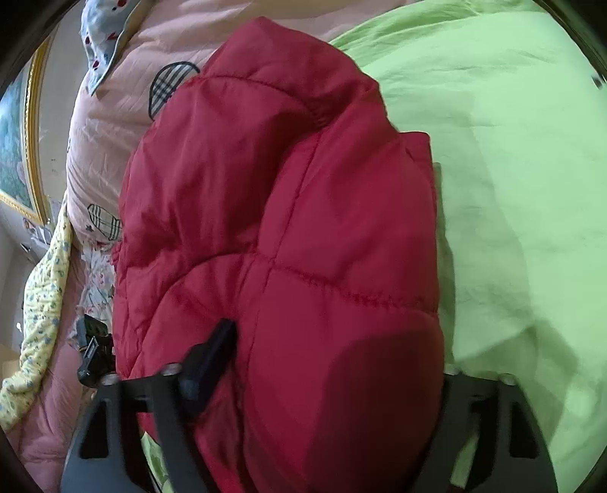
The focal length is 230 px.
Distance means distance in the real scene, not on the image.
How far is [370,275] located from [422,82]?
175 millimetres

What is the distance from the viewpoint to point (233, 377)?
0.086 meters

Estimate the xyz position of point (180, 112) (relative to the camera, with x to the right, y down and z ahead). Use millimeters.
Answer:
(-75, -86, 103)

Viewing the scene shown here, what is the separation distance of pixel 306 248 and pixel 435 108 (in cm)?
14.3

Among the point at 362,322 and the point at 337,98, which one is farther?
the point at 337,98

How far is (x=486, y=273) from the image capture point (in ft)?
0.276

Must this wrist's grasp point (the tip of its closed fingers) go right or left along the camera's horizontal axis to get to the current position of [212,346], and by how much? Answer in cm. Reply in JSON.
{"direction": "left", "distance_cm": 3.7}

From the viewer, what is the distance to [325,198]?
79 millimetres

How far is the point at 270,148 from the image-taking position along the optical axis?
0.096 metres

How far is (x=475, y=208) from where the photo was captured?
0.310 feet

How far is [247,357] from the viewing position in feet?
0.281

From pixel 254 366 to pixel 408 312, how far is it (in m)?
0.060

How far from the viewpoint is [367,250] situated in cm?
7.2

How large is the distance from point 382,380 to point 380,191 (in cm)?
6.1

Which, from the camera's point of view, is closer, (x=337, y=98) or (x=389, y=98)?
(x=337, y=98)

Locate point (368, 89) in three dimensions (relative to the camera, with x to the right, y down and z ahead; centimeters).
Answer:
(3.1, -8.4, 9.1)

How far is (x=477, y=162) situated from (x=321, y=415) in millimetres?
141

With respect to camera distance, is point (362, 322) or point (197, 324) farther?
point (197, 324)

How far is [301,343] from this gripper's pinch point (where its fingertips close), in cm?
5.6

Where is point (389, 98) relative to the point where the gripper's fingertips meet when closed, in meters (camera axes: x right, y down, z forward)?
(0.067, -0.168, 0.022)

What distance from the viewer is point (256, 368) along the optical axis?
8.2 cm

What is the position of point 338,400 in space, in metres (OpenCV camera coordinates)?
(0.009, 0.043, 0.061)

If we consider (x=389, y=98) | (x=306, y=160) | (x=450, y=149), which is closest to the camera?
(x=306, y=160)

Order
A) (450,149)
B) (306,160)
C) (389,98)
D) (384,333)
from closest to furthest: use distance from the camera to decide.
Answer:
(384,333) < (306,160) < (450,149) < (389,98)

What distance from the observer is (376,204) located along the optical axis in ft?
0.246

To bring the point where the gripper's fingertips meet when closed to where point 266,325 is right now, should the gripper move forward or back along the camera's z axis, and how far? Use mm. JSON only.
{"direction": "back", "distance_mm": 45}

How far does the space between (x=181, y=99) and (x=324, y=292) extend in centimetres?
13.7
